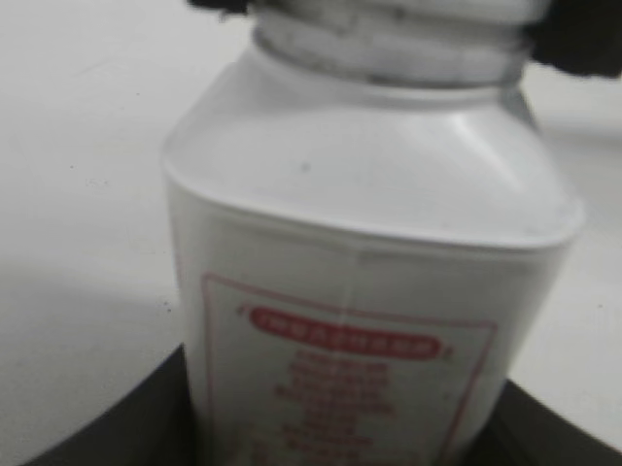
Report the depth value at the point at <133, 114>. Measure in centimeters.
I'd say 24.3 cm.

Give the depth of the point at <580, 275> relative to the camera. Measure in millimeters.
175 mm.

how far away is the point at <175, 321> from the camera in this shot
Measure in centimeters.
It's 14.2 cm away.

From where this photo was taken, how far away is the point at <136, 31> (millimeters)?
Looks like 339 mm.

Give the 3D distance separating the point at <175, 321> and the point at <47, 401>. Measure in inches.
I'd say 1.5 in.

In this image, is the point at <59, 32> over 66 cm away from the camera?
No.

